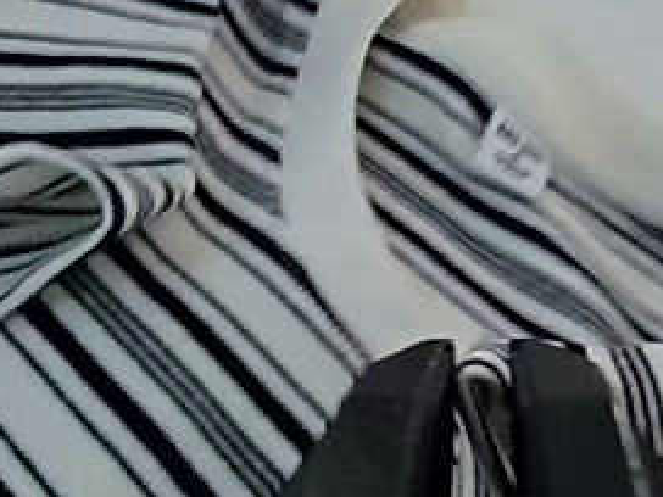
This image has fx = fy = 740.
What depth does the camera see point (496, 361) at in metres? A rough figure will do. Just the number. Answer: 0.11
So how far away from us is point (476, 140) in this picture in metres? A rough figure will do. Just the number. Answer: 0.16
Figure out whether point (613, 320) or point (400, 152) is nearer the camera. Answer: point (613, 320)
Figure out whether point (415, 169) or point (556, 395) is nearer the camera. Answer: point (556, 395)
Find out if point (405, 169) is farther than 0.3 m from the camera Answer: no
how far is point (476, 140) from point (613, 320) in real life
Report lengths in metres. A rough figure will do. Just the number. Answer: 0.05
